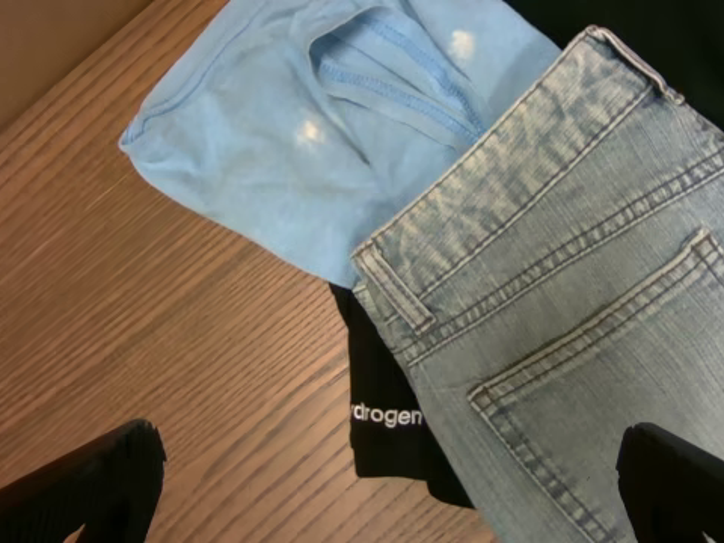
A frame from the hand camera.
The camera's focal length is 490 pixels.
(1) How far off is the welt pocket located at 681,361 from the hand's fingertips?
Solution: 18.1 cm
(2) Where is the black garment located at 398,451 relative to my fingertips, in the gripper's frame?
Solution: 0.4 cm right, 12.5 cm down, 12.4 cm forward
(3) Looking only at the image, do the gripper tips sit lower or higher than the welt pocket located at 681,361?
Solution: lower
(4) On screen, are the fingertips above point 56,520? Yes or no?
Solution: yes
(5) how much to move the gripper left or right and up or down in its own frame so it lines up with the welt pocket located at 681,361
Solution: 13.1 cm right, 5.8 cm down
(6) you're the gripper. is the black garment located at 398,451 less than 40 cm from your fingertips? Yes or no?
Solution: yes
